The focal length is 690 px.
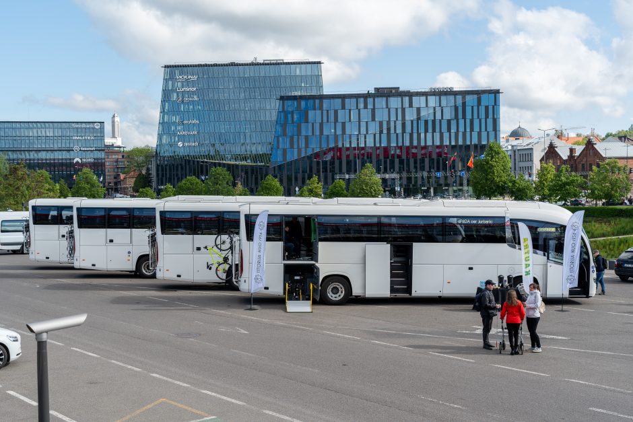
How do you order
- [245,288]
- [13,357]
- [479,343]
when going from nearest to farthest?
[13,357] < [479,343] < [245,288]

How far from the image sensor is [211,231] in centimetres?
2794

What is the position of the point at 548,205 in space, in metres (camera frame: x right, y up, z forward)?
(8.60, 0.20, 25.62)

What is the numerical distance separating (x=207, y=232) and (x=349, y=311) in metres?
7.92

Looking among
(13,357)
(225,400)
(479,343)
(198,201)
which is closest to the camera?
(225,400)

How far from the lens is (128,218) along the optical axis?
31.5 m

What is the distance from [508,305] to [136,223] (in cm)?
2009

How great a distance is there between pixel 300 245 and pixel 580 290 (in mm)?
10060

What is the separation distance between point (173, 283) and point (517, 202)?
15.6 m

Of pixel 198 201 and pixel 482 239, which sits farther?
pixel 198 201

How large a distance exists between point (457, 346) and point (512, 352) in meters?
1.44

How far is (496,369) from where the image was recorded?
14562mm

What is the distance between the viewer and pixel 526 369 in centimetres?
1454

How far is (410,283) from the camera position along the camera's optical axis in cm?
2383

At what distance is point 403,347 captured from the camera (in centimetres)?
1677

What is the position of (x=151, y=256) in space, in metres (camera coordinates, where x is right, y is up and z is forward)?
(-7.06, -1.96, 29.64)

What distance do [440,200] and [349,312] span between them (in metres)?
5.95

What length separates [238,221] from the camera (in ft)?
93.4

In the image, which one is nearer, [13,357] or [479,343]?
[13,357]

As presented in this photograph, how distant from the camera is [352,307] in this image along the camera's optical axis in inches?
929

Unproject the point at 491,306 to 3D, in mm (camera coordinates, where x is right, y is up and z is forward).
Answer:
(4228, -2313, 16719)

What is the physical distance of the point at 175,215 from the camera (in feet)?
91.0

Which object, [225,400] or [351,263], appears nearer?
[225,400]
